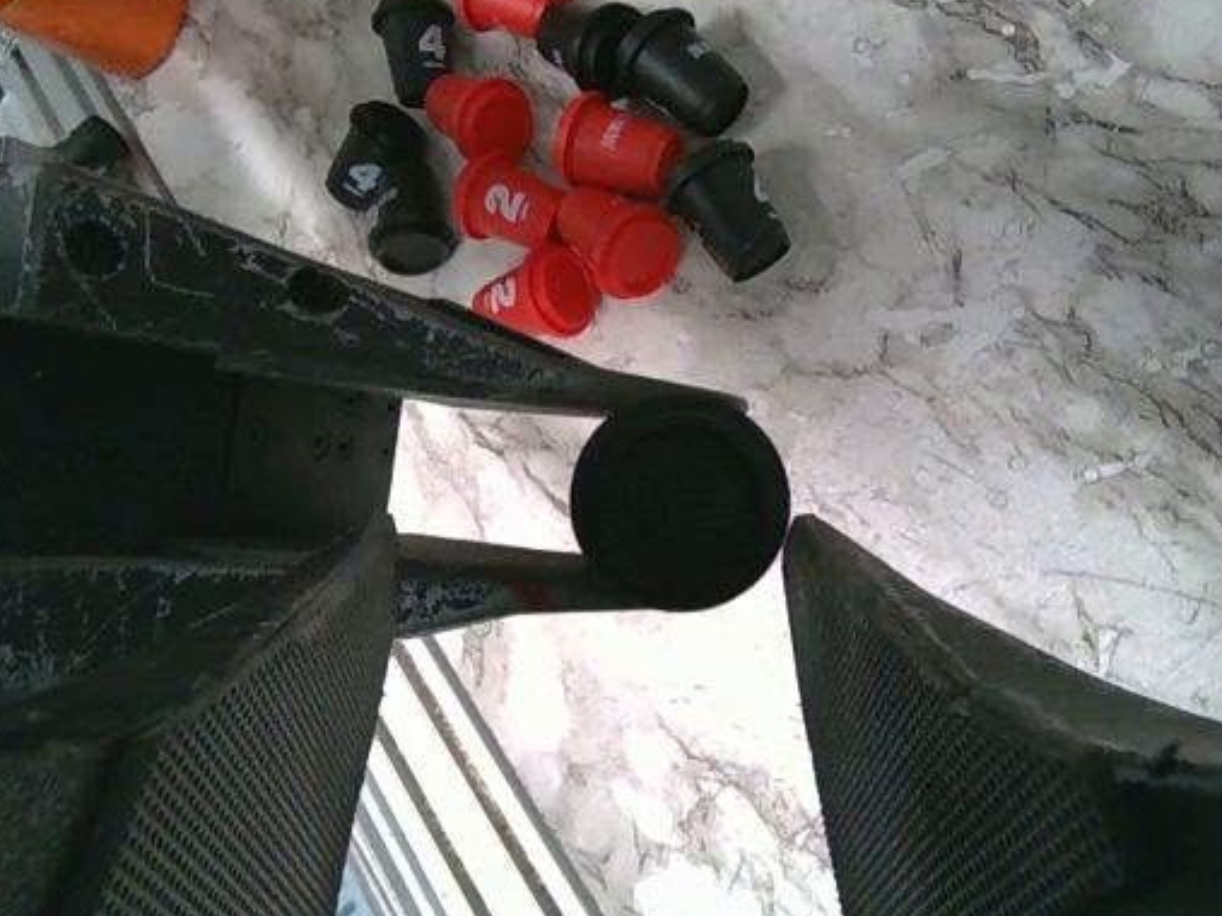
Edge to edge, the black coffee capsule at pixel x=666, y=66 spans 2.6 centimeters.
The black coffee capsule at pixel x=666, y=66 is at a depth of 33.4 centimeters.
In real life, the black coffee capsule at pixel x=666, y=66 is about 4.9 centimeters long.
